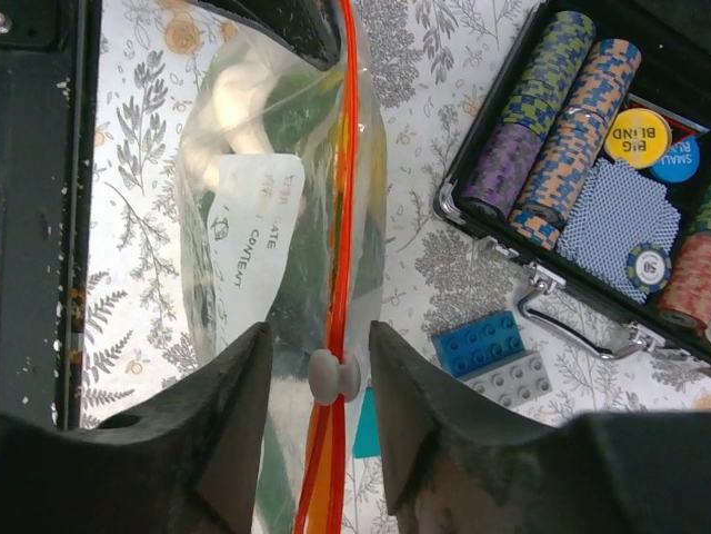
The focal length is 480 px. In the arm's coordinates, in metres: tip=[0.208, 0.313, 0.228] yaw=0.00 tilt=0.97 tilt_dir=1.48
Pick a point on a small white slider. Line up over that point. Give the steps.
Small white slider: at (332, 377)
Where the gripper would land: (319, 331)
Error right in the image: about 0.003 m
Error up in the image: about -0.013 m
Image right, in the arm's axes = (cos(yaw), sin(yaw)) = (cos(0.00), sin(0.00)) = (1.000, 0.000)
Image up, in the arm's axes = (-sin(yaw), cos(yaw)) = (0.000, 1.000)
Move = error right * image right + error up * image up = 0.003 * (1.000, 0.000) + (-0.013) * (0.000, 1.000) = (0.003, -0.013) m
Goal = tip + move = (0.208, 0.313) + (0.003, -0.013) = (0.211, 0.300) m
Length of the move = sqrt(0.003^2 + (-0.013)^2) = 0.013 m
Lined up already (within 0.02 m)? 0.013 < 0.02, so yes
